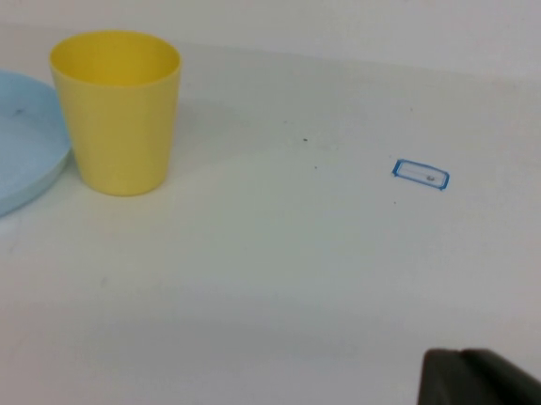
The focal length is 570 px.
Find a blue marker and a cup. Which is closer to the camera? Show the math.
Blue marker: pixel (421, 174), depth ≈ 41.8 cm
Cup: pixel (119, 111), depth ≈ 32.5 cm
Comparison: 32.5 < 41.8
Answer: cup
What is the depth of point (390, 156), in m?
0.433
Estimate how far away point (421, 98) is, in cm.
50.2
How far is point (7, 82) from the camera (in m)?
0.449
